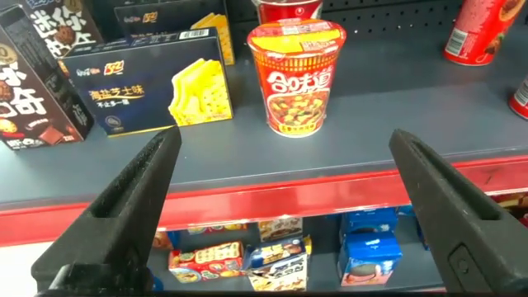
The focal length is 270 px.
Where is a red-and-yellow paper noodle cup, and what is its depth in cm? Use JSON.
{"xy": [294, 74], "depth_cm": 24.6}
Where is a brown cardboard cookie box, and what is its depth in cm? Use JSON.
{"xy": [34, 74], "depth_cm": 27.4}
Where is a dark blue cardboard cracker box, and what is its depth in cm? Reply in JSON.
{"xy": [141, 82], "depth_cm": 29.5}
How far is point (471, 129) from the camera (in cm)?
30.7
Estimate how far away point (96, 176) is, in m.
0.293
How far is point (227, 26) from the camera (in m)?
0.409
